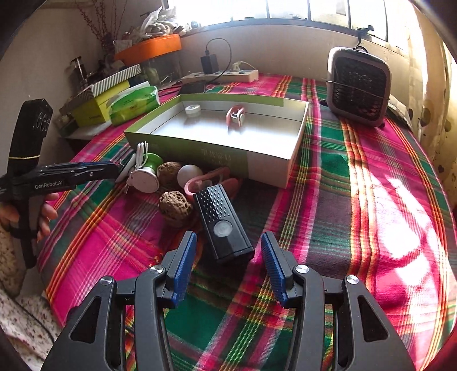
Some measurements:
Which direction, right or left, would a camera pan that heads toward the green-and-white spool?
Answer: left
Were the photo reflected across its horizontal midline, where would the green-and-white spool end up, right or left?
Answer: left
